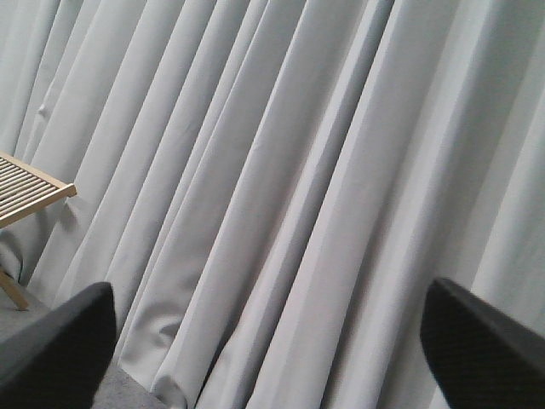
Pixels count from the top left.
**Tell me how far into the scene the point at (48, 308) sits, measured from the camera. Measure in millimeters.**
About 916 mm from the camera.

**From where this photo was taken, how far away is the point at (57, 387)? Measure in millimeters.**
It's roughly 84 mm from the lens.

**Quick one: the point at (311, 278) nearer the lens than the point at (51, 208)? (Y/N)**
Y.

**What depth would a depth sensor at the camera report for the point at (494, 152)? Measure in millimeters.**
Roughly 580 mm.

